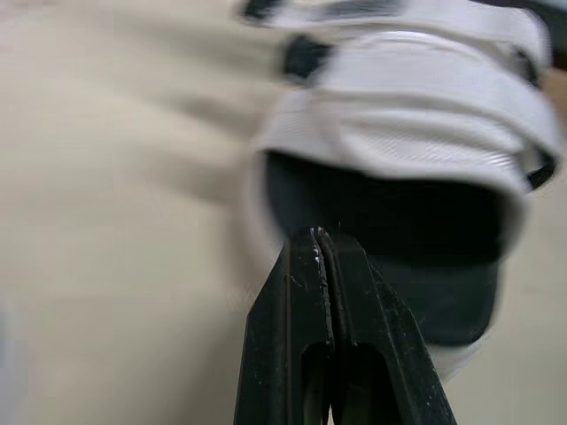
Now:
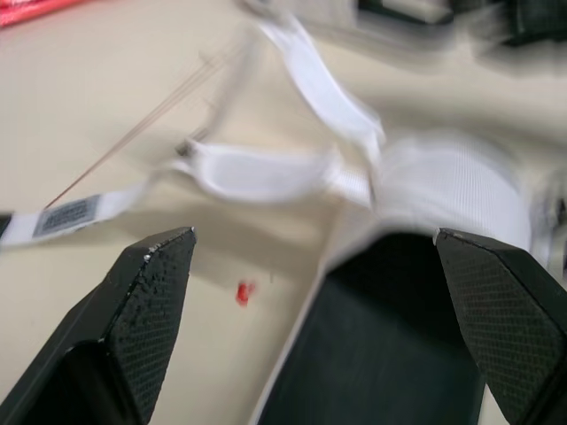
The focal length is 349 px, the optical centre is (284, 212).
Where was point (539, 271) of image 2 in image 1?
on the gripper
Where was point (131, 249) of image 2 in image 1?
on the gripper
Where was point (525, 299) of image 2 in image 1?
on the gripper
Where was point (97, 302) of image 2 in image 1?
on the gripper
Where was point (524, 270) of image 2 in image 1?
on the gripper
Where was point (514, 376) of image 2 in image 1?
on the gripper
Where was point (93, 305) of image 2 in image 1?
on the gripper
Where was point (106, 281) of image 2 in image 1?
on the gripper
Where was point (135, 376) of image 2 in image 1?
on the gripper
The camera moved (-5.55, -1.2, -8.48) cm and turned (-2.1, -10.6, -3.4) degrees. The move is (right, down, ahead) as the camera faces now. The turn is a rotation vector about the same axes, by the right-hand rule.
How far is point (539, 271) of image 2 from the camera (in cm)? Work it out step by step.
Match in image 1: it moves with the camera, so can't triangulate
Estimated depth ≈ 6.8 cm
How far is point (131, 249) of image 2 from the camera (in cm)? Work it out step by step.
Match in image 1: it moves with the camera, so can't triangulate
Estimated depth ≈ 7.6 cm
